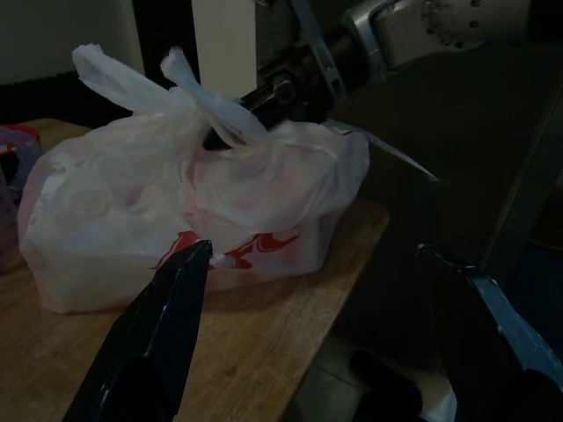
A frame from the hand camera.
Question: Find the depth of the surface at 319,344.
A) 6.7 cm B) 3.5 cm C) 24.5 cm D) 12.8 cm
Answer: C) 24.5 cm

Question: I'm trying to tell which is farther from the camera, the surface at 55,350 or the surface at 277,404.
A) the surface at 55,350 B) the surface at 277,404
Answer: A) the surface at 55,350

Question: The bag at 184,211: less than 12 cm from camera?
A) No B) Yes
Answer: A) No

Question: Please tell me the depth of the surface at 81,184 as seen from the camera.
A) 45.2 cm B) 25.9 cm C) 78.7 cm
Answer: B) 25.9 cm

